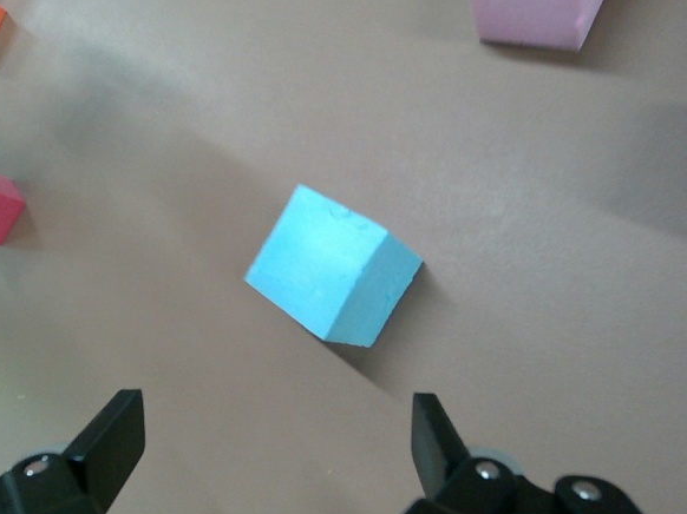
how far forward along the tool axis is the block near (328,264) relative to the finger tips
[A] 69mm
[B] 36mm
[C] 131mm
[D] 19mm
A
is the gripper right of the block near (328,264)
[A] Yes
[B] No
B
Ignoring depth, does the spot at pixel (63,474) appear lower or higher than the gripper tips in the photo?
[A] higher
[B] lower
B
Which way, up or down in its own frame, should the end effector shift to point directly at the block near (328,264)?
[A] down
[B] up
B
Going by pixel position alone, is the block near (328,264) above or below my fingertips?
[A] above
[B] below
A
